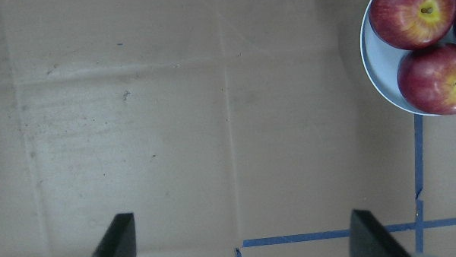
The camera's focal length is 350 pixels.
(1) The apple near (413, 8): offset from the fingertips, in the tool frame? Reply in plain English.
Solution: Using the gripper's own axes, the move from the fingertips to the apple near (413, 8) is 7.1 inches to the right, 4.8 inches up and 7.9 inches forward.
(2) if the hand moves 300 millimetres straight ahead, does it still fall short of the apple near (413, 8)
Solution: Nope
